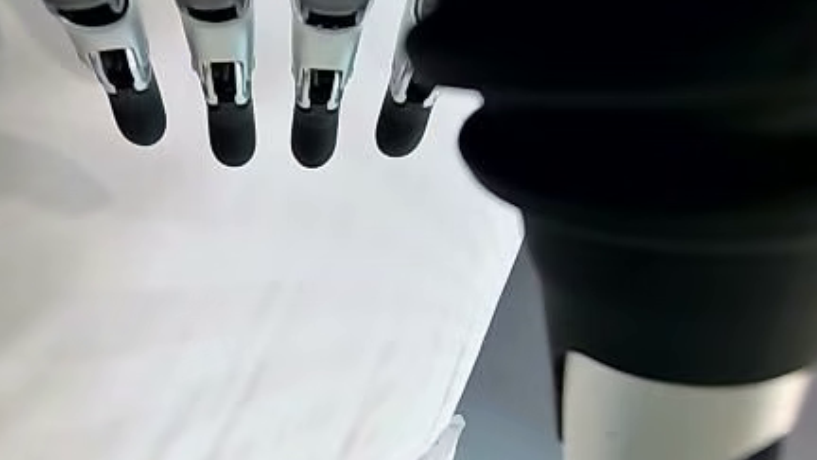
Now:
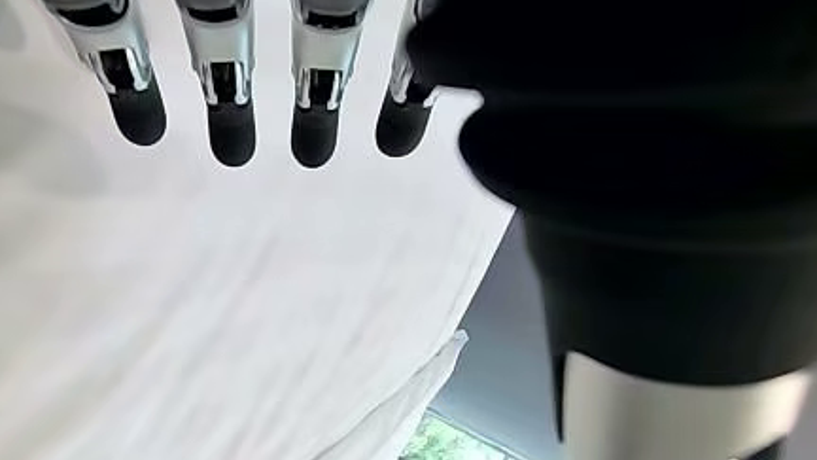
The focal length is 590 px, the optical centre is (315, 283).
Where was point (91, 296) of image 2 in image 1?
[91, 439]
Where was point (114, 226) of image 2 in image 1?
[115, 370]
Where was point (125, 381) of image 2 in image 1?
out of view
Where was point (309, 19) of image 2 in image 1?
on the gripper
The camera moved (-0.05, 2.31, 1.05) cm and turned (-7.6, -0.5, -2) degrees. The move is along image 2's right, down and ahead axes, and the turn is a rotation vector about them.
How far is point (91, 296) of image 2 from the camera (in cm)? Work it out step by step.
Match in image 1: (91, 439)
Lens distortion: small
Without the rotation = (91, 439) rotated by (7.6, 0.5, 2) degrees = (98, 350)
Shift in y = 350 − 296 = 54 px
Pixels from centre = 350 − 283 = 67 px
Depth = (focal length × move down − pixels from centre × move ahead) ÷ shift = (590 × 2.31 − 67 × 1.05) ÷ 54 = (1362.9 − 70.35) ÷ 54 = 1292.55 ÷ 54 = 23.9 cm
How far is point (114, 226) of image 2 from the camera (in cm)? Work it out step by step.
Match in image 1: (115, 370)
Lens distortion: small
Without the rotation = (115, 370) rotated by (7.6, 0.5, 2) degrees = (121, 284)
Shift in y = 284 − 226 = 58 px
Pixels from centre = 284 − 283 = 1 px
Depth = (focal length × move down − pixels from centre × move ahead) ÷ shift = (590 × 2.31 − 1 × 1.05) ÷ 58 = (1362.9 − 1.05) ÷ 58 = 1361.85 ÷ 58 = 23.5 cm
